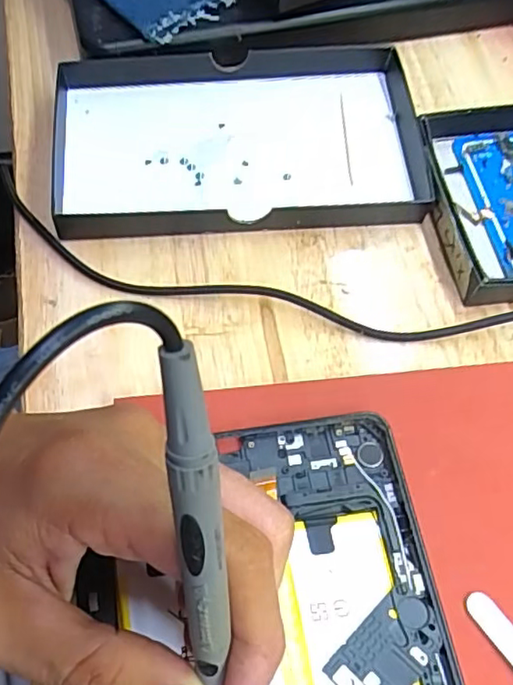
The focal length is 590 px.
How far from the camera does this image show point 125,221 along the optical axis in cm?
28.0

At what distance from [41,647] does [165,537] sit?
0.044 meters

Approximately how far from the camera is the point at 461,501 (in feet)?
0.744

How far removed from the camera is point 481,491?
9.03 inches

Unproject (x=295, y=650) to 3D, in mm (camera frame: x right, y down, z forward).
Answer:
(13, 102, 187)

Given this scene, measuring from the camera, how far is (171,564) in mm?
131

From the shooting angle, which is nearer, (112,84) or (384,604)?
(384,604)

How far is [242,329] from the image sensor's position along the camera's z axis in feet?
0.878

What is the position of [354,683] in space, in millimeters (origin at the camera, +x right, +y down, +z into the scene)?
(32, 112, 185)

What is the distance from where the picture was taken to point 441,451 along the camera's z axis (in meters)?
0.236

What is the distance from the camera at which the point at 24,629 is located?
134mm

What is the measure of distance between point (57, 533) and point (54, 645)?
0.029 meters

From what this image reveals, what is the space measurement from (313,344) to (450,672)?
137mm

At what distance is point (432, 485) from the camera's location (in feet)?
0.752

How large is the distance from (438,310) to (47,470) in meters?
0.200

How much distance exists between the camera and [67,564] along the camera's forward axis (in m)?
0.140

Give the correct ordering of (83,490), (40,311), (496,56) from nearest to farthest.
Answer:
(83,490) < (40,311) < (496,56)

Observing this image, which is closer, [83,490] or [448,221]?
[83,490]

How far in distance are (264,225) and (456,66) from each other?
153mm

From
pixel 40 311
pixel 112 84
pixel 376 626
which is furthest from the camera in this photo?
pixel 112 84

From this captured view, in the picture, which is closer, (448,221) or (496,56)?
(448,221)

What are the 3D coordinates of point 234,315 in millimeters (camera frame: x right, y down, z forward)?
(-11, -11, 270)
